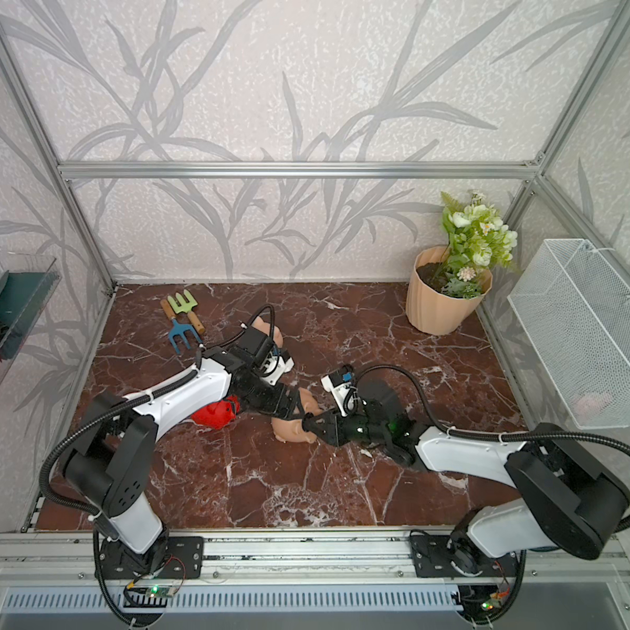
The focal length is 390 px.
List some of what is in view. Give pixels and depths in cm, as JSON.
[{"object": "blue toy garden fork", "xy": [176, 329], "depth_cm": 110.0}, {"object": "green toy garden rake", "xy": [187, 306], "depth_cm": 115.5}, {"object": "aluminium base rail", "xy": [363, 579], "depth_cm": 73.1}, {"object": "peach flower pot", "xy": [430, 310], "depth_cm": 100.4}, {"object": "green trowel in tray", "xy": [17, 298], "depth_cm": 76.9}, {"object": "aluminium frame crossbar", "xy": [71, 171], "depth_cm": 94.9}]
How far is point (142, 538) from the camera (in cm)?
61.3
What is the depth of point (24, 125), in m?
0.853
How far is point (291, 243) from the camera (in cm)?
116.9
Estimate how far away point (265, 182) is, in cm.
101.2
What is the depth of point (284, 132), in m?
0.916
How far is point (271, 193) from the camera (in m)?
1.035
